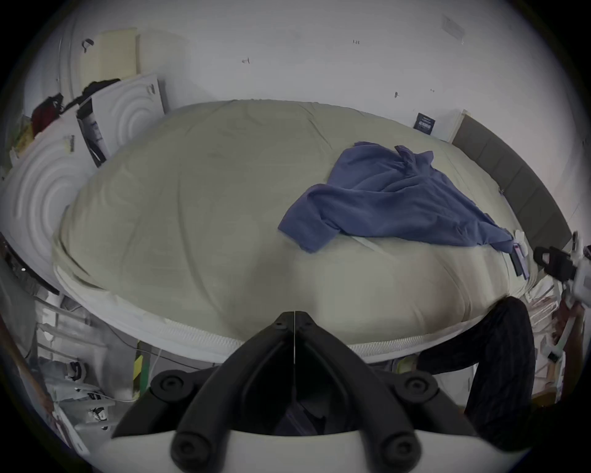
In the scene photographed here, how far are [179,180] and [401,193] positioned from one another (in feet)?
1.498

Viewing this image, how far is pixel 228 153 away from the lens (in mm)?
366

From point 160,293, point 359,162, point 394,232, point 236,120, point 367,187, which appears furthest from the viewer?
point 236,120

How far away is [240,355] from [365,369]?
0.052m

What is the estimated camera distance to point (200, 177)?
30.7 centimetres

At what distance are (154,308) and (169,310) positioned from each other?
25 mm

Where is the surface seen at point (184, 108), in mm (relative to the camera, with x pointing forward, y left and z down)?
(715, 660, -766)

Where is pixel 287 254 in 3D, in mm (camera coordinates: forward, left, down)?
(228, 11, 22)

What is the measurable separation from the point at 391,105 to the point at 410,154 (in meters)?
0.854

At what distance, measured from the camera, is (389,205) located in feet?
0.948

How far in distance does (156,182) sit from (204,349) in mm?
349

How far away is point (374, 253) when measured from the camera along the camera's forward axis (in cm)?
23.9

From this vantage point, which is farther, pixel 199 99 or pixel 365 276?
pixel 199 99

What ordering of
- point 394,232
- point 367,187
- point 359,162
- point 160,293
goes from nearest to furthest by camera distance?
point 160,293 < point 394,232 < point 367,187 < point 359,162

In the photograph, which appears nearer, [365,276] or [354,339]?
[354,339]

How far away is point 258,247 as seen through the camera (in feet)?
0.753

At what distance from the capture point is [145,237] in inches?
8.58

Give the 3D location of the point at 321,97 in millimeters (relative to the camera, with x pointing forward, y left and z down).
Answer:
(862, -162, -879)

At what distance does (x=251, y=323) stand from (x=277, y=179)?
9.82 inches

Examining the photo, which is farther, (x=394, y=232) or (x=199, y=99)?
(x=199, y=99)

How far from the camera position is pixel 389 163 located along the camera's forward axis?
0.381 meters

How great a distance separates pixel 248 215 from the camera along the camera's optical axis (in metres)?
0.259

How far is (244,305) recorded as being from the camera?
187 millimetres
